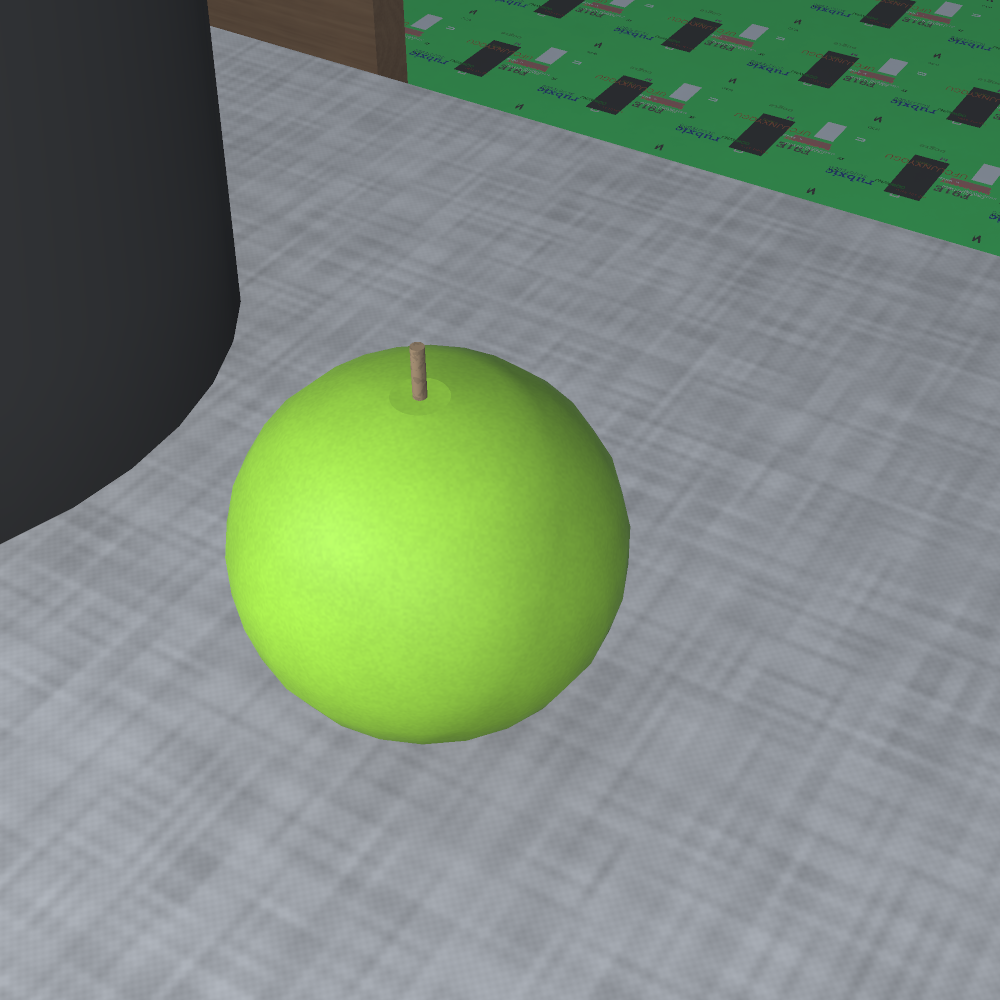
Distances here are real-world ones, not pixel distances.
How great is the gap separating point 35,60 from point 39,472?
0.09 metres

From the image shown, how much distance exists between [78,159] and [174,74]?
0.03m

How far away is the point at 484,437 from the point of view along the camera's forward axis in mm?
266

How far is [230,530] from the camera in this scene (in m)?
0.28

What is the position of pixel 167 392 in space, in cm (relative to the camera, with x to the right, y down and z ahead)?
(-7.4, -2.4, 36.4)

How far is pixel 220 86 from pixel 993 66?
208.6cm

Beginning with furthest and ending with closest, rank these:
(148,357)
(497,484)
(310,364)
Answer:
(310,364) → (148,357) → (497,484)

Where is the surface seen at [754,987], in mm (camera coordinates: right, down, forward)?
(41, 78, 262)

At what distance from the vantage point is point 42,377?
12.91 inches

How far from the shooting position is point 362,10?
1352 millimetres

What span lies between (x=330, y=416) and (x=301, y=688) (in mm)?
47

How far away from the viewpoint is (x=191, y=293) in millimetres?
363

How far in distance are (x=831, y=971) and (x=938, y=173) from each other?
6.584 ft

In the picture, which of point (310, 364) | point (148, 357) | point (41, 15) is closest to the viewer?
point (41, 15)

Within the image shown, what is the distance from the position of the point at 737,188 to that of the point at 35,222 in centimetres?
20.8

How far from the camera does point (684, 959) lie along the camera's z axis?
26.6cm

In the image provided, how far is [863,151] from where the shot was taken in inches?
85.91

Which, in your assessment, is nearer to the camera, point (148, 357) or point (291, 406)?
point (291, 406)

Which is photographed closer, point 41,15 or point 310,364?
point 41,15

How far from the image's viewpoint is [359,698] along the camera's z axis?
0.27 meters

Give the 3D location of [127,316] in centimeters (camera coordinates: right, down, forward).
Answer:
(-7.8, -3.8, 34.1)

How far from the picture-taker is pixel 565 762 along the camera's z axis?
0.30 meters

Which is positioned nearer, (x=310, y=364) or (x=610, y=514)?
(x=610, y=514)
